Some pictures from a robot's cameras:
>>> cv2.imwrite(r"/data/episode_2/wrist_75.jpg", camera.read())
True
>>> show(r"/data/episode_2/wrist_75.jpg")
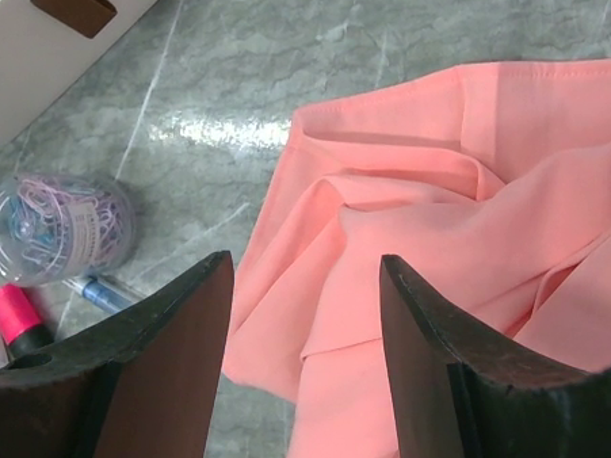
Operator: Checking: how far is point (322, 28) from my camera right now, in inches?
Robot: 10.4 in
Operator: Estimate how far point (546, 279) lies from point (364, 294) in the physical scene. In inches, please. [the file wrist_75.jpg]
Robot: 2.7 in
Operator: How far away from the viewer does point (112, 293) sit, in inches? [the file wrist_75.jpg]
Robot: 12.5 in
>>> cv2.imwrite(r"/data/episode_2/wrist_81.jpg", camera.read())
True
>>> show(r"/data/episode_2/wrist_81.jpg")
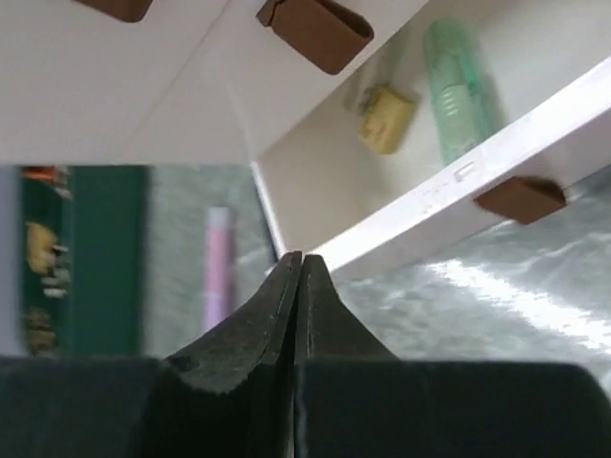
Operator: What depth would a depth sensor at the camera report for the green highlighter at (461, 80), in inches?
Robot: 10.2 in
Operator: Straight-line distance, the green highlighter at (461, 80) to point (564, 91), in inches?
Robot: 4.1 in
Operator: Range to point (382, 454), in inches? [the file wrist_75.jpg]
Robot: 8.4 in
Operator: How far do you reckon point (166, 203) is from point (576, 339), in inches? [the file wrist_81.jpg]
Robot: 16.6 in
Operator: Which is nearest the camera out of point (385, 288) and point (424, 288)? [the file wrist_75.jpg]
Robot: point (424, 288)
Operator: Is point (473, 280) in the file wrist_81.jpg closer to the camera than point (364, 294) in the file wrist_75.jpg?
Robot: no
